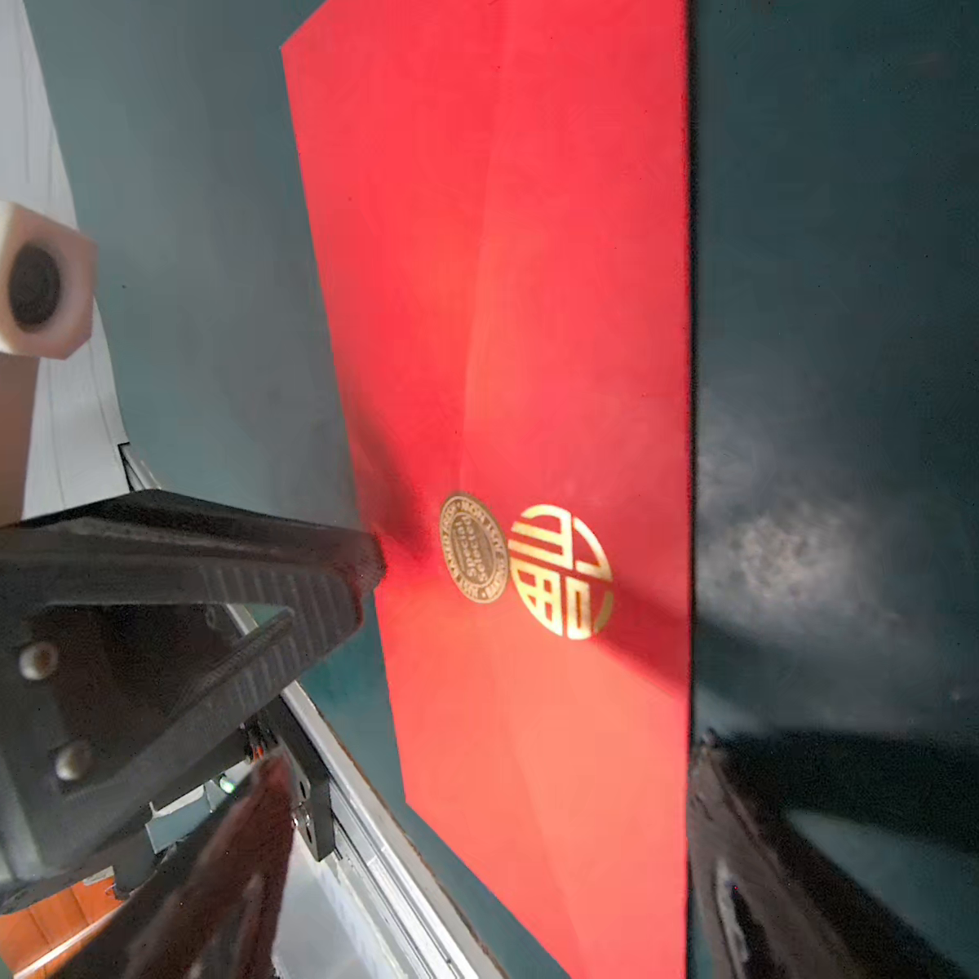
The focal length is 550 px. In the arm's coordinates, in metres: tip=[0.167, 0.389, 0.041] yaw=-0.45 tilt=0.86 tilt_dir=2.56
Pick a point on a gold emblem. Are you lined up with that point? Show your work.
Gold emblem: at (560, 569)
Going straight down, the gripper lands at: (591, 710)
Gap right in the image ≈ -0.009 m
Gap up in the image ≈ 0.027 m
Image right, in the arm's axes = (cos(yaw), sin(yaw)) = (cos(-0.45), sin(-0.45)) = (0.900, -0.435)
Image up, in the arm's axes = (-sin(yaw), cos(yaw)) = (0.435, 0.900)
Move = gap right × image right + gap up × image up = -0.009 × (0.900, -0.435) + 0.027 × (0.435, 0.900) = (0.004, 0.028) m
New position = tip + move = (0.167, 0.389) + (0.004, 0.028) = (0.171, 0.417) m
Length of the move = √(0.004² + 0.028²) = 0.028 m
Lined up (within 0.02 m)? 0.028 ≥ 0.02, so no
